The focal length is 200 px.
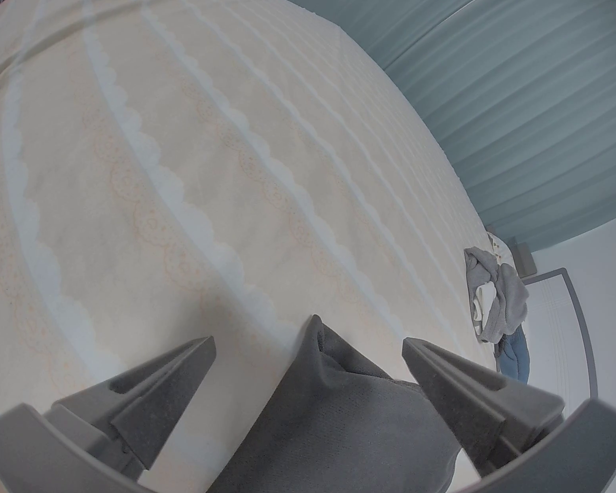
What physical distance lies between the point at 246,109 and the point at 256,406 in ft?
0.71

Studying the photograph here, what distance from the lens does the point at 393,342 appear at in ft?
0.56

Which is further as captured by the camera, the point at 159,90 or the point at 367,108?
the point at 367,108

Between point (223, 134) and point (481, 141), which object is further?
point (481, 141)

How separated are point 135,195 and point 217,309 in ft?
0.25

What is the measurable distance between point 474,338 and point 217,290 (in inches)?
18.97

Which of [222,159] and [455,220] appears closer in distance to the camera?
[222,159]

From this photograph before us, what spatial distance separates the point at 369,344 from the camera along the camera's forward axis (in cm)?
15.2

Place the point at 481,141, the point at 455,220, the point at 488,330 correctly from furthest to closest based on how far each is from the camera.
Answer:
the point at 481,141 → the point at 455,220 → the point at 488,330

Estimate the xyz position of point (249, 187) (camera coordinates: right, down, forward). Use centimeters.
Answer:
(-3.9, -3.9, 13.2)

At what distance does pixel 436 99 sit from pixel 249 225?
1.50 meters

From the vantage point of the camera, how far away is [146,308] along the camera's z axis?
0.08 m

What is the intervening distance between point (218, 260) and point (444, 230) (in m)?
0.42

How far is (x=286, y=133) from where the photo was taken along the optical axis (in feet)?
0.57

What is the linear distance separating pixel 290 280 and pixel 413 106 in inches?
58.62

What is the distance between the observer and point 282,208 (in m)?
0.14

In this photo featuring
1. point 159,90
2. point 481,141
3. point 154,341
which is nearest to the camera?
point 154,341

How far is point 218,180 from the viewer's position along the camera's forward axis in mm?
120

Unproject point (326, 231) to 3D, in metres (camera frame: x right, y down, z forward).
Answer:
(0.015, -0.012, 0.162)

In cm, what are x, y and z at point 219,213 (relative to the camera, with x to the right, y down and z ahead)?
(-5.2, -1.9, 11.4)

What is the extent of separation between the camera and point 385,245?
0.21 metres

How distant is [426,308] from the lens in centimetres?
22.7

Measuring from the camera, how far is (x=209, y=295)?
0.10 meters
